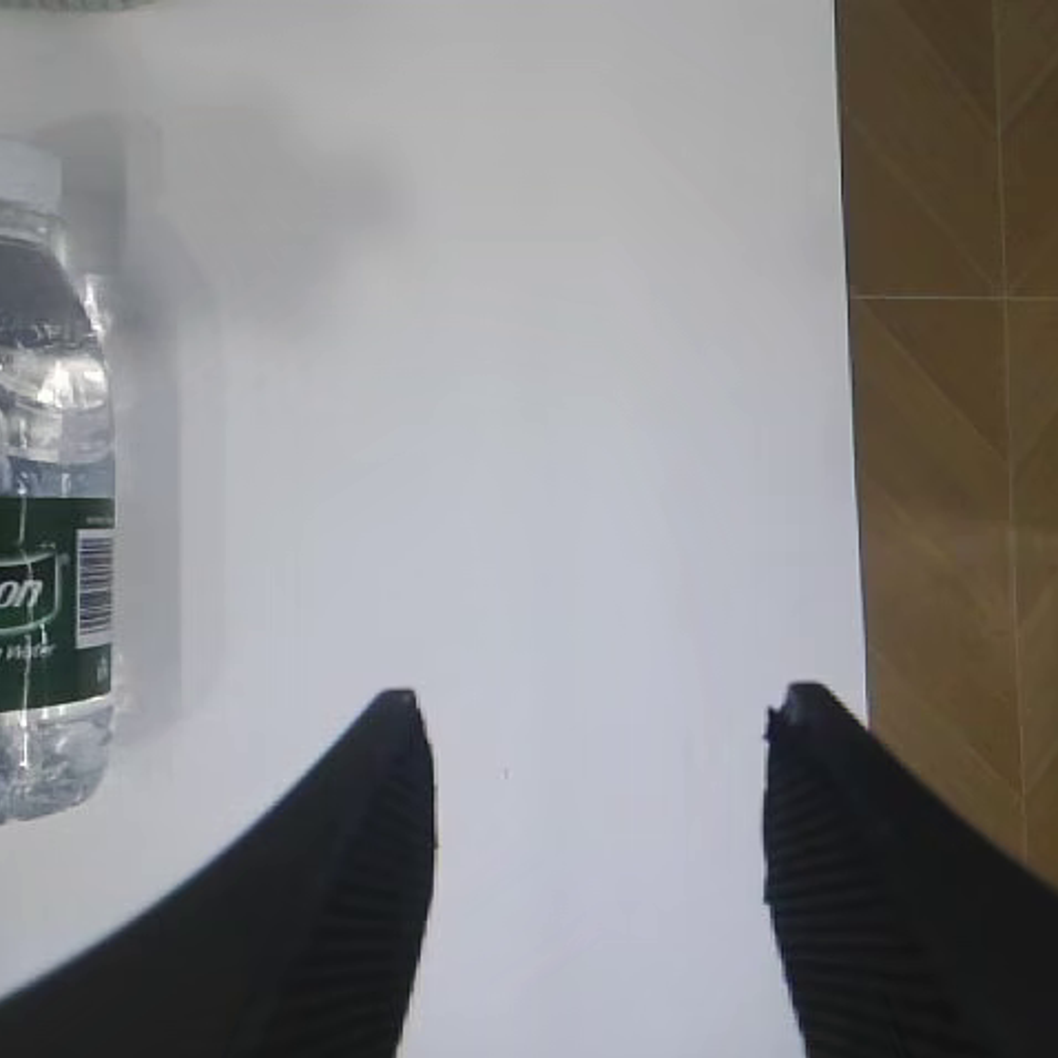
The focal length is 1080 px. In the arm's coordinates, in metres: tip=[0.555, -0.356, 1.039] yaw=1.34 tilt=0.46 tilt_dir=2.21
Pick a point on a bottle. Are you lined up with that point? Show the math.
Bottle: at (5, 426)
Where the gripper would land: (349, 511)
Gap right in the picture ~ -0.089 m
Gap up in the picture ~ 0.029 m
Picture right, in the arm's axes = (cos(yaw), sin(yaw)) = (cos(1.34), sin(1.34)) = (0.229, 0.973)
Picture up, in the arm's axes = (-sin(yaw), cos(yaw)) = (-0.973, 0.229)
Move = gap right * picture right + gap up * picture up = -0.089 * (0.229, 0.973) + 0.029 * (-0.973, 0.229) = (-0.049, -0.080) m
Goal = tip + move = (0.555, -0.356) + (-0.049, -0.080) = (0.506, -0.436) m
Distance to move = sqrt((-0.049)**2 + (-0.080)**2) = 0.094 m
Lined up (within 0.02 m)? 0.094 >= 0.02, so no
